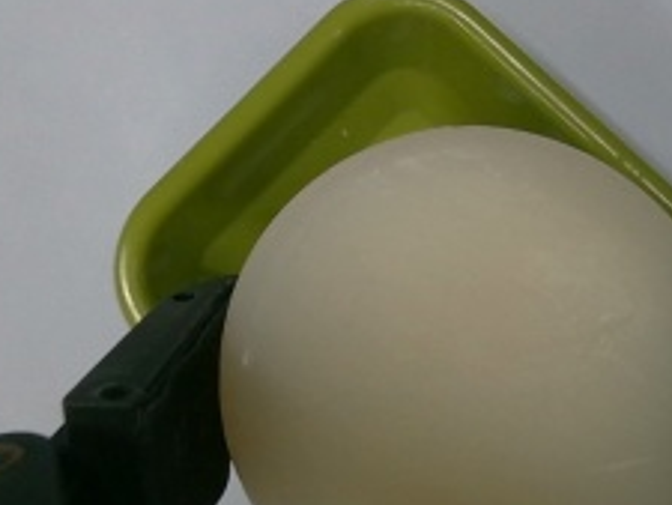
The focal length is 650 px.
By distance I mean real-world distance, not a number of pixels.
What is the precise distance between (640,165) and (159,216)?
0.096 metres

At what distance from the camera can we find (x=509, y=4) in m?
0.158

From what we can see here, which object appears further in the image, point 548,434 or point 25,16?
point 25,16

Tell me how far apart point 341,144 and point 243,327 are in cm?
8.0

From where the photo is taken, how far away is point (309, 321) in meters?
0.077

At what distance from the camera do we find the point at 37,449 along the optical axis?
0.069 metres

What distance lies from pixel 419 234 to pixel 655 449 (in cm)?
3.7

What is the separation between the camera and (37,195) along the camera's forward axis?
0.581ft

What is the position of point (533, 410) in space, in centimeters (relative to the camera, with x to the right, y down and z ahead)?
(2.2, 1.8, 7.0)

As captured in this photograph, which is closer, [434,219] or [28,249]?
[434,219]

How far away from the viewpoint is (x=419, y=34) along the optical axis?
0.138 metres

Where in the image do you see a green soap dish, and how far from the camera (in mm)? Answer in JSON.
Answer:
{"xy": [362, 91], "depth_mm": 150}

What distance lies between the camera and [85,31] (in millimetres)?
180

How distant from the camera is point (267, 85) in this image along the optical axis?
0.447ft

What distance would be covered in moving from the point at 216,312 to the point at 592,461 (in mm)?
52

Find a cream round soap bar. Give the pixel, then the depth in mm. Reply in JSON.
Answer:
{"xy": [479, 372], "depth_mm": 71}

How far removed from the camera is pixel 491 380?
0.233 feet

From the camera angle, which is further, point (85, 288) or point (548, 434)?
point (85, 288)

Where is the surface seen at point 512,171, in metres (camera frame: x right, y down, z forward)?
(0.021, -0.010, 0.076)
